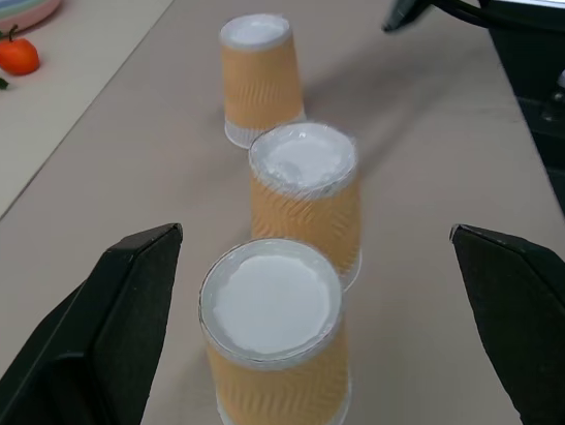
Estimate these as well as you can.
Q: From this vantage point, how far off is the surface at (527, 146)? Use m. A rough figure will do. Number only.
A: 0.32
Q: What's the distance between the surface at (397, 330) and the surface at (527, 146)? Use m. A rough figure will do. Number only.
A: 0.20
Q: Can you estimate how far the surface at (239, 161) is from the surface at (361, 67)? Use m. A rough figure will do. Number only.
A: 0.17
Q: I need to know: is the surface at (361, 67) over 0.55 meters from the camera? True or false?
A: False.
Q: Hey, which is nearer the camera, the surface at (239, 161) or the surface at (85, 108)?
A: surface at (239, 161)
